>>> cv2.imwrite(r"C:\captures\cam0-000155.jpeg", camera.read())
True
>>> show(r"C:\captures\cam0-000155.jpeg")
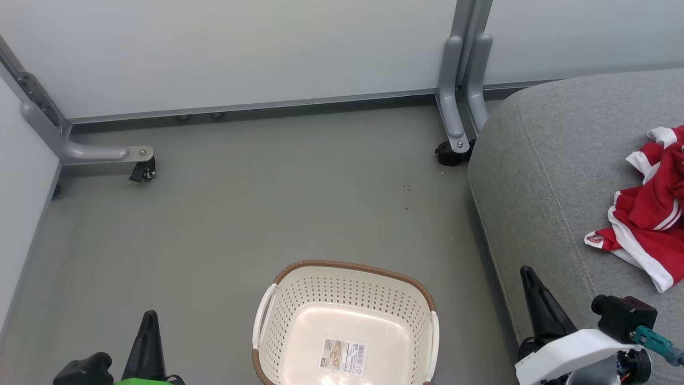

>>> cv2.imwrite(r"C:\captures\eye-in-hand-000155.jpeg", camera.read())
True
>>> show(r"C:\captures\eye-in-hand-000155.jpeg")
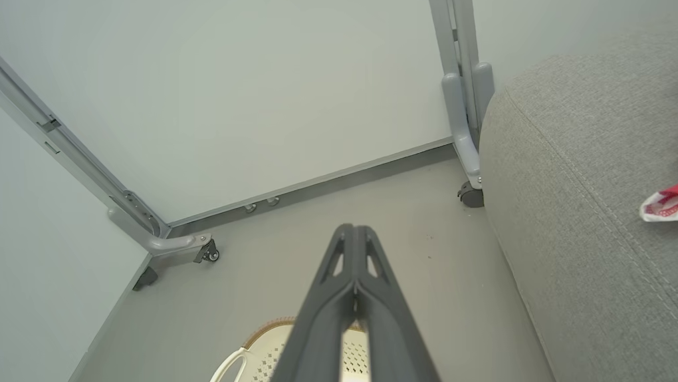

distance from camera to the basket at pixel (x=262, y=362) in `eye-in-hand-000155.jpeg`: 19.9 in.
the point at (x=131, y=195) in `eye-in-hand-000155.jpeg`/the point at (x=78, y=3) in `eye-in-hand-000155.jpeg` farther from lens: The point at (x=131, y=195) in `eye-in-hand-000155.jpeg`.
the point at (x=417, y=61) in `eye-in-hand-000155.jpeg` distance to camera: 28.7 in.
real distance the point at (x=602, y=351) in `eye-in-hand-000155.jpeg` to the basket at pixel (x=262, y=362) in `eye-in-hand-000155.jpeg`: 17.7 in.
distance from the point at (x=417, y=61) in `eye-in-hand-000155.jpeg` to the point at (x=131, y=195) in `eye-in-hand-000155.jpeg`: 35.4 in.
